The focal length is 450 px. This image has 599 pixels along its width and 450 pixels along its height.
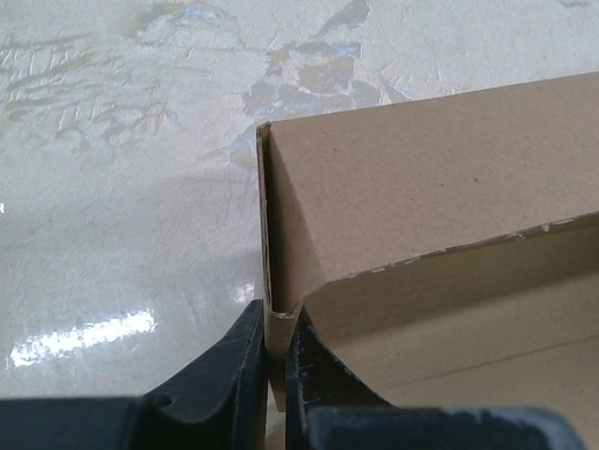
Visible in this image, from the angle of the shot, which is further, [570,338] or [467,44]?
[467,44]

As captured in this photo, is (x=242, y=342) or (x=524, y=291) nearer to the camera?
(x=242, y=342)

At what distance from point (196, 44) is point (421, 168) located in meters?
0.153

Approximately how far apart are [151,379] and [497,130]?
153mm

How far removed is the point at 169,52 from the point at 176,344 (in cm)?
13.8

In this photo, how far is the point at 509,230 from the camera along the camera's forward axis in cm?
10.5

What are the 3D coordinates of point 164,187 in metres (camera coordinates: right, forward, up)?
(-0.060, 0.200, 0.017)

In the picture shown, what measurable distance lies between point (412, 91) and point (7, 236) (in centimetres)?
19.7

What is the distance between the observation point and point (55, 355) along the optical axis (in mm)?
176

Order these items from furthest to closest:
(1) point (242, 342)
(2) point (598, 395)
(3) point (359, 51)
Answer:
(3) point (359, 51)
(2) point (598, 395)
(1) point (242, 342)

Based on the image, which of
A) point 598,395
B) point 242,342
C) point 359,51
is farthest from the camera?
point 359,51

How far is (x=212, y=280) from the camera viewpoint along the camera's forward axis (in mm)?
190

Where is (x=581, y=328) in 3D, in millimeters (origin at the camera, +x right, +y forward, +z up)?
(125, 194, -46)

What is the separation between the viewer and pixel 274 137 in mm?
126

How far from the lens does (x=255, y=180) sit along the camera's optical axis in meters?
0.205

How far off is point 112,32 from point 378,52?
132 mm

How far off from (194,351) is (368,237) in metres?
0.109

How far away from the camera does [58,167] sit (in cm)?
19.8

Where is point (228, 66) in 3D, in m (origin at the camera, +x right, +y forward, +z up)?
(-0.035, 0.220, 0.077)

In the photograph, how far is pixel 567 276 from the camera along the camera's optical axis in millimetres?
201

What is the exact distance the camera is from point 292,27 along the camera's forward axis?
0.756ft

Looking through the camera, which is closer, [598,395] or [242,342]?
[242,342]

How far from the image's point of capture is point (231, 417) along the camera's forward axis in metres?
0.062
